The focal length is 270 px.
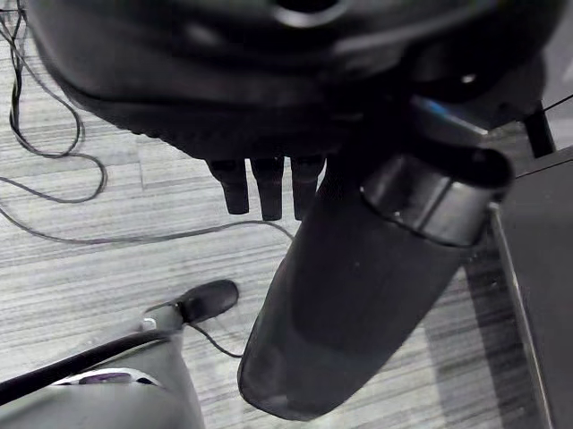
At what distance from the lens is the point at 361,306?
6.2 cm

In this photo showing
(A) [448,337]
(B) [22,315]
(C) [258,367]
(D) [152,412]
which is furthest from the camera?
(A) [448,337]

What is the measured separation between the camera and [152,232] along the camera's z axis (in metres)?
0.587

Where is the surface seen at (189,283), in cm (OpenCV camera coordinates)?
(-24.1, 12.8, 59.0)

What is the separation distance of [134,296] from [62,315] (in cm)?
14.3

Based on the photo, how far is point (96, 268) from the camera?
56.5cm

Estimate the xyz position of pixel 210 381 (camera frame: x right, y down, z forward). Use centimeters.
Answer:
(-19.1, 33.6, 58.1)

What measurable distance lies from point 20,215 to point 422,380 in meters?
0.977

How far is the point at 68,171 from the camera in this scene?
0.574m

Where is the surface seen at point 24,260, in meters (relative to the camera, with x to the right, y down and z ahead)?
(-0.562, 0.072, 0.543)

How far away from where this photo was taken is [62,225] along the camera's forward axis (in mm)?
562

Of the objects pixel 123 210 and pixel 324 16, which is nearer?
pixel 324 16

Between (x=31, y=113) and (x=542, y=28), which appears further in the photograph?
(x=31, y=113)

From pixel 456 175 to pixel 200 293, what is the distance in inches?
23.64

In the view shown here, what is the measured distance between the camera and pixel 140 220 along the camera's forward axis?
1.923 feet

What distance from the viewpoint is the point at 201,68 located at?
4.8 cm

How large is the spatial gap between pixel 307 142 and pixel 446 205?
35mm

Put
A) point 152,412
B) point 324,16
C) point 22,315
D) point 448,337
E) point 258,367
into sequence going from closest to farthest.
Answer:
point 324,16
point 258,367
point 152,412
point 22,315
point 448,337

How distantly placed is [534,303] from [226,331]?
22.17 inches

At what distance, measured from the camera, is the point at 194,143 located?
6.7 cm

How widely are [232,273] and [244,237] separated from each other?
0.280 feet

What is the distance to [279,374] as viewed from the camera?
9.6 centimetres
